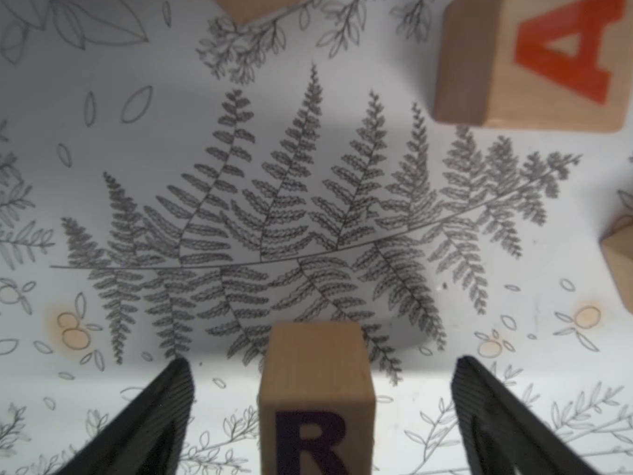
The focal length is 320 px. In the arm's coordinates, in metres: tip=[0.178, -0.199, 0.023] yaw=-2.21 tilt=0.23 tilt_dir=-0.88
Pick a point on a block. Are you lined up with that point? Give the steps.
Block: at (546, 48)
Going straight down, the gripper lands at: (319, 370)
Offset right in the picture: about 0.043 m
Offset up in the picture: about 0.082 m
Picture right, in the arm's axes = (cos(yaw), sin(yaw)) = (cos(-2.21), sin(-2.21)) = (-0.597, -0.803)
Picture up, in the arm's axes = (-sin(yaw), cos(yaw)) = (0.803, -0.597)
Move = offset right * picture right + offset up * picture up = 0.043 * (-0.597, -0.803) + 0.082 * (0.803, -0.597) = (0.040, -0.083) m
New position = tip + move = (0.178, -0.199) + (0.040, -0.083) = (0.218, -0.282) m
Length of the move = sqrt(0.040^2 + (-0.083)^2) = 0.092 m
Lined up (within 0.02 m)? 0.092 >= 0.02, so no
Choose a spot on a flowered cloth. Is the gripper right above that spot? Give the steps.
Flowered cloth: at (10, 214)
Going straight down, the gripper lands at: (319, 370)
Offset right in the picture: about -0.093 m
Offset up in the picture: about 0.043 m
Picture right, in the arm's axes = (cos(yaw), sin(yaw)) = (cos(-2.21), sin(-2.21)) = (-0.597, -0.803)
Picture up, in the arm's axes = (-sin(yaw), cos(yaw)) = (0.803, -0.597)
Move = offset right * picture right + offset up * picture up = -0.093 * (-0.597, -0.803) + 0.043 * (0.803, -0.597) = (0.090, 0.049) m
New position = tip + move = (0.178, -0.199) + (0.090, 0.049) = (0.268, -0.150) m
Length of the move = sqrt(0.090^2 + 0.049^2) = 0.102 m
Lined up (within 0.02 m)? 0.102 >= 0.02, so no
